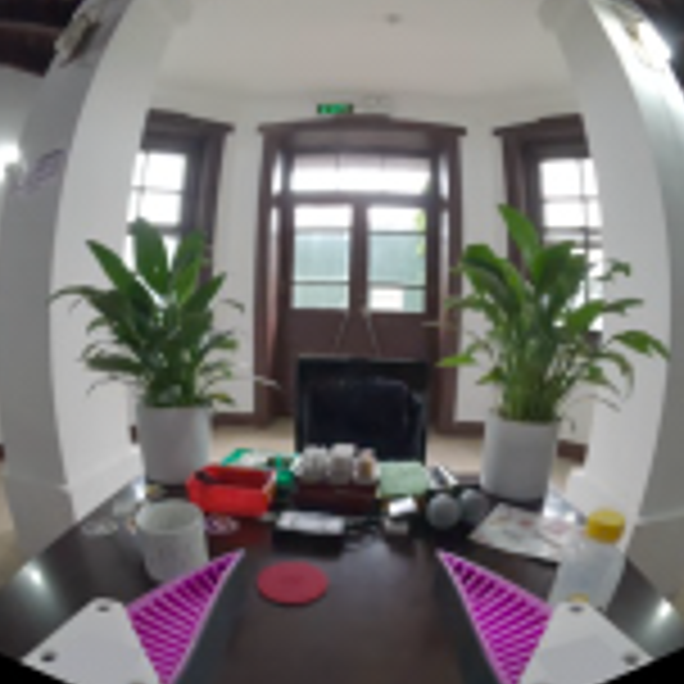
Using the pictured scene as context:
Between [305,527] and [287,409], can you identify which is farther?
[287,409]

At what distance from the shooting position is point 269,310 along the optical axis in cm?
358.0

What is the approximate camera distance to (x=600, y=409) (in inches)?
53.45

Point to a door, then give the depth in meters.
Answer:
(360,251), 3.821 meters

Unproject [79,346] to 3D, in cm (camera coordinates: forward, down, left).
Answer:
(123.7, -2.0, 96.9)

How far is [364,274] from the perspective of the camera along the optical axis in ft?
12.584

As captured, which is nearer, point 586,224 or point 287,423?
point 586,224

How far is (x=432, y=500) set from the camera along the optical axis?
0.575 meters

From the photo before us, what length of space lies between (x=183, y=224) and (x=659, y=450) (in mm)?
3954

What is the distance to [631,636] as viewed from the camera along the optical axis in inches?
10.04

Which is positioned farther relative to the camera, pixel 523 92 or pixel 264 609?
pixel 523 92

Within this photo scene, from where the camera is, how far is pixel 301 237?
3.858m

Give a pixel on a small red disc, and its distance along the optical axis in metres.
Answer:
[296, 586], 0.417 metres

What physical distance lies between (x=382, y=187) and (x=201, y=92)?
211.0 centimetres

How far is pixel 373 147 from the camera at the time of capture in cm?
372.6

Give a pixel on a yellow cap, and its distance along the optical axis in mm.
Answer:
[604, 527], 258 mm

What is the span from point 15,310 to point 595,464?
2370 millimetres

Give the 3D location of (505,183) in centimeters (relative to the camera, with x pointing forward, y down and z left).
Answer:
(319.9, -149.6, -146.6)

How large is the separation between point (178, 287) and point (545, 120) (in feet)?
11.486

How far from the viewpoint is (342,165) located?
3781 mm
